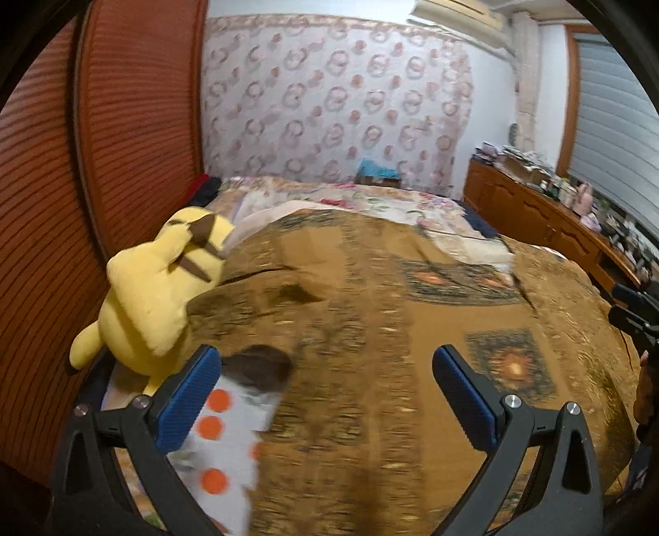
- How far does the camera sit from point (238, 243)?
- 30.2 centimetres
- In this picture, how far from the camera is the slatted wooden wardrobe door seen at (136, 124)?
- 51.3 centimetres
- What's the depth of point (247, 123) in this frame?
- 169.2 centimetres
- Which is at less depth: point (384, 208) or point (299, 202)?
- Point (299, 202)
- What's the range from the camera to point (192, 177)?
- 100.1 centimetres
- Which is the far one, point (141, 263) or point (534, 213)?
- Point (534, 213)
